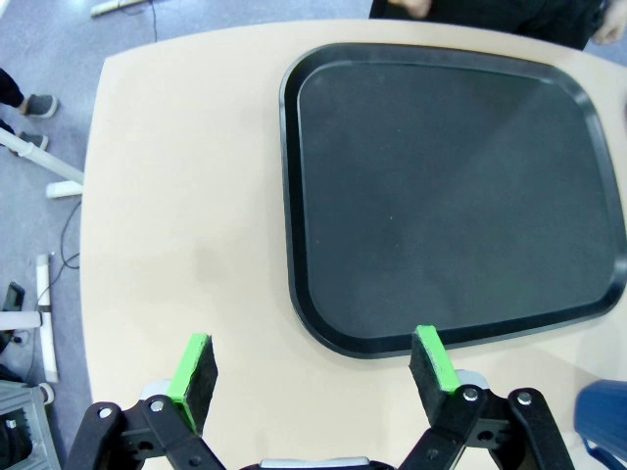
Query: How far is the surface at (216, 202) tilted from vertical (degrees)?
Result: 90°
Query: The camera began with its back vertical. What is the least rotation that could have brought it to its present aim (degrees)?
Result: 81°
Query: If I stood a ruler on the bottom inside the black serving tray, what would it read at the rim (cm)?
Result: 1.1 cm
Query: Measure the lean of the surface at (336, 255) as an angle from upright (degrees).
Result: 90°
